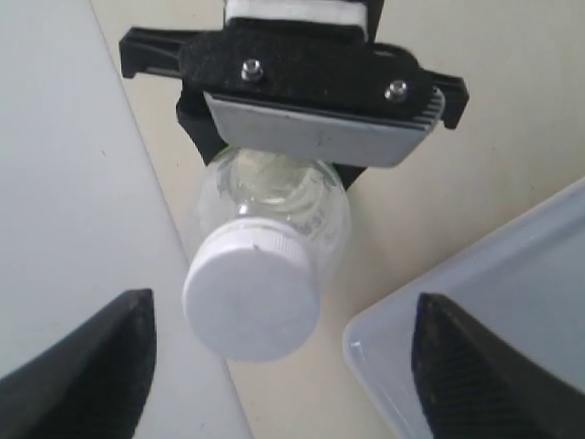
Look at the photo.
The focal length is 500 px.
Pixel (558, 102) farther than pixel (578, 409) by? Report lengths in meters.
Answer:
0.195m.
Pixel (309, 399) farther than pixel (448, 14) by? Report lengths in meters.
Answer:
0.117m.
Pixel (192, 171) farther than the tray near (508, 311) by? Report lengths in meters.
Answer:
0.120m.
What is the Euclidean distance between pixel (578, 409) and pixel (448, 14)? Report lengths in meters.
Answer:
0.266m.
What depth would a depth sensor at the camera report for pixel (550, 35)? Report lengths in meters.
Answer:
0.265m.
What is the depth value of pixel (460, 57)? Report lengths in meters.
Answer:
0.291m.
